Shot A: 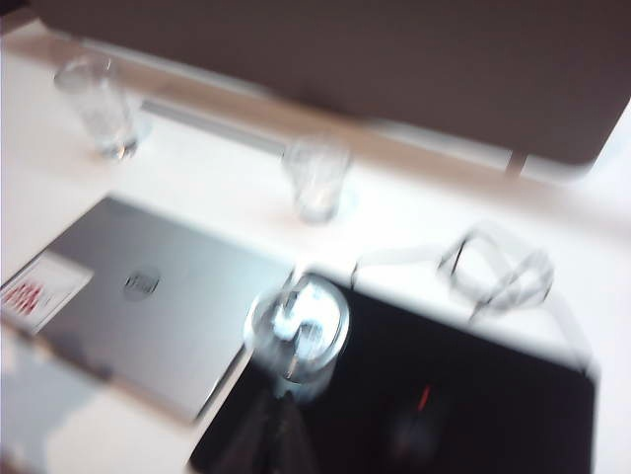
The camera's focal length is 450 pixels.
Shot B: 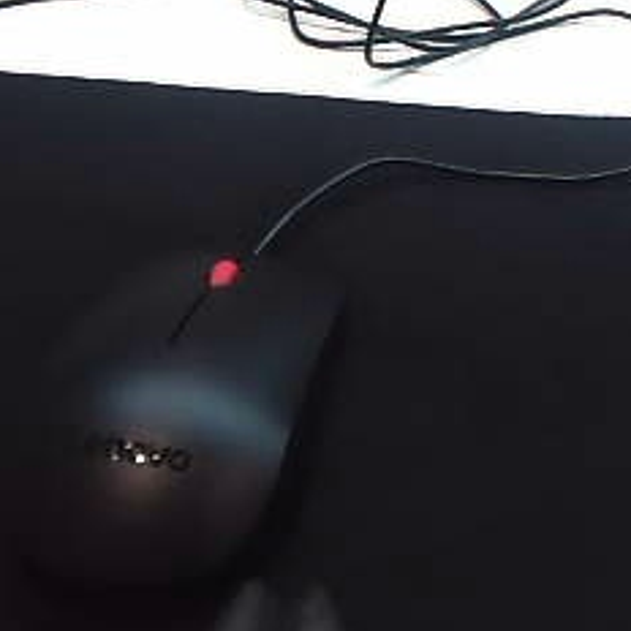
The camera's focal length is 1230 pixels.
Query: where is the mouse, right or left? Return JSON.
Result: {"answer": "left"}
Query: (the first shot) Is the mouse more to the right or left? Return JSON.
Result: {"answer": "right"}
